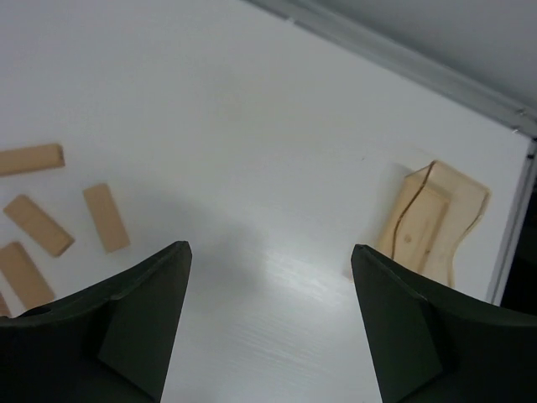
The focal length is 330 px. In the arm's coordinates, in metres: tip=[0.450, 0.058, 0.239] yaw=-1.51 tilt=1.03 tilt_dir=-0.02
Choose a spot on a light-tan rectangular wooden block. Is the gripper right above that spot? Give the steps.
Light-tan rectangular wooden block: pixel (21, 273)
Going straight down, the gripper lands at: (243, 259)
Error right in the image ≈ -0.242 m
Error up in the image ≈ -0.014 m
Image right, in the arm's axes = (cos(yaw), sin(yaw)) = (cos(-1.51), sin(-1.51)) = (0.061, -0.998)
Image up, in the arm's axes = (-sin(yaw), cos(yaw)) = (0.998, 0.061)
Move = error right × image right + error up × image up = -0.242 × (0.061, -0.998) + (-0.014) × (0.998, 0.061) = (-0.029, 0.241) m
New position = tip + move = (0.450, 0.058) + (-0.029, 0.241) = (0.421, 0.299) m
Distance to move = √((-0.029)² + 0.241²) = 0.243 m
Lined up (within 0.02 m)? 0.243 ≥ 0.02, so no
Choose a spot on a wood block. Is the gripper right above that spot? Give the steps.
Wood block: pixel (34, 222)
Going straight down, the gripper lands at: (243, 259)
Error right in the image ≈ -0.233 m
Error up in the image ≈ 0.041 m
Image right, in the arm's axes = (cos(yaw), sin(yaw)) = (cos(-1.51), sin(-1.51)) = (0.061, -0.998)
Image up, in the arm's axes = (-sin(yaw), cos(yaw)) = (0.998, 0.061)
Move = error right × image right + error up × image up = -0.233 × (0.061, -0.998) + 0.041 × (0.998, 0.061) = (0.027, 0.235) m
New position = tip + move = (0.450, 0.058) + (0.027, 0.235) = (0.477, 0.293) m
Distance to move = √(0.027² + 0.235²) = 0.237 m
Lined up (within 0.02 m)? 0.237 ≥ 0.02, so no
